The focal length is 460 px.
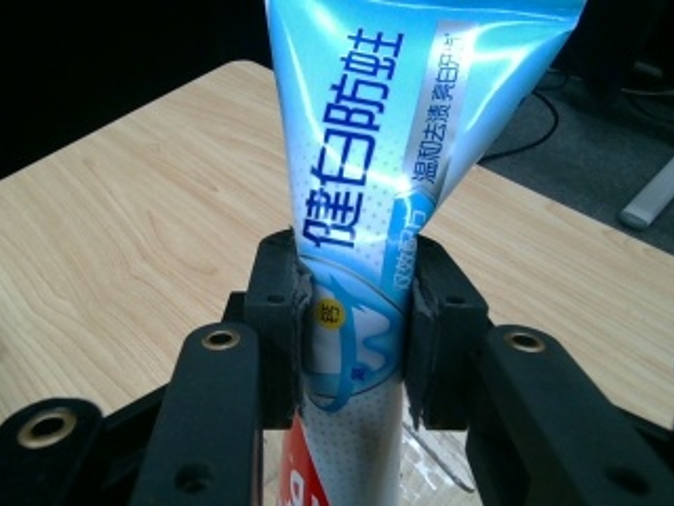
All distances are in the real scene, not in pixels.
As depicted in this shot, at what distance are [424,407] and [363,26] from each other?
6.9 cm

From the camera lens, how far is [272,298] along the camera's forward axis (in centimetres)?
7.8

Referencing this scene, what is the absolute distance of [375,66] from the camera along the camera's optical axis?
3.28 inches

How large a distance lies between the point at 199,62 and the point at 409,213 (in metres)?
0.89

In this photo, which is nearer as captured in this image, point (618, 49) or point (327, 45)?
point (327, 45)

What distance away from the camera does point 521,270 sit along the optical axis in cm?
34.2

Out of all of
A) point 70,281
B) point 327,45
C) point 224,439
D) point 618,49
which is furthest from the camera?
point 618,49

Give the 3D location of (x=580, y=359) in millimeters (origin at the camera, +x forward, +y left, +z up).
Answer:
(296, -152, -67)

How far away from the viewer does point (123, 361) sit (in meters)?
0.30

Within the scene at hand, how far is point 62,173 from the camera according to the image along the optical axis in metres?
0.42

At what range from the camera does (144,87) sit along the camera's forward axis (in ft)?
2.54

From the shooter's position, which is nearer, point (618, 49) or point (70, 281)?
point (70, 281)

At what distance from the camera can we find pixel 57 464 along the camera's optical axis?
0.05 m

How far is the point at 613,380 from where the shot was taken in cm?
28.7

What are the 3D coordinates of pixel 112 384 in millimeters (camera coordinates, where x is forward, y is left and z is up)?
(286, 145, -85)

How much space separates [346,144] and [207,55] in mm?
888

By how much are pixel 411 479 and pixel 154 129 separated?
1.321 ft
